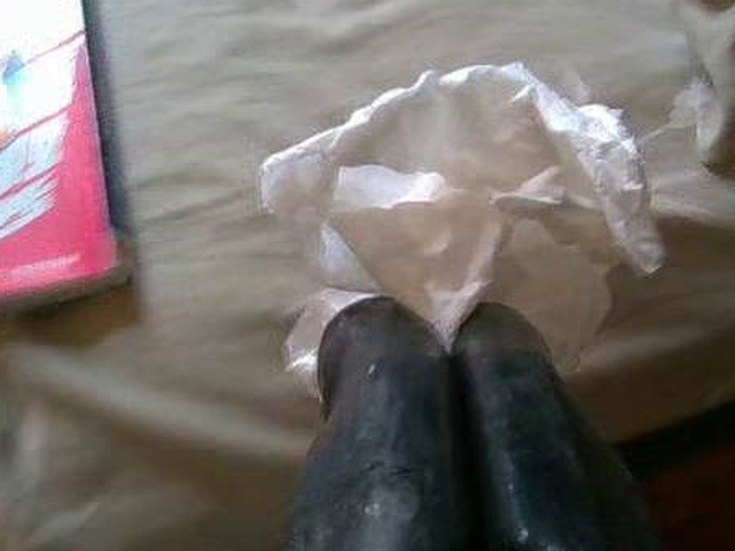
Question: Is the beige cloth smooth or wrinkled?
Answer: Wrinkled.

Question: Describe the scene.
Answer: Two dark gripper fingers reach in from the bottom, at a crumpled, whitish, thin sheet that looks like tissue or paper. It is over a wrinkled beige cloth. A pink and white item is partly visible on the left, and there is more pale crumpled material at the upper right.

Question: Quick one: depth of the spot at pixel (181, 30) in m? A rough figure will do.
Answer: 0.30 m.

Question: Is the spot at pixel (142, 439) at a shallower depth than the spot at pixel (479, 284)? Answer yes or no.
Answer: No.

Question: At what distance from the camera does the point at (475, 206) appear in m? A rough figure will do.
Answer: 0.10 m.

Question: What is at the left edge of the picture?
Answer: It is a flat-looking item with a bright pink and white surface, only partly in view.

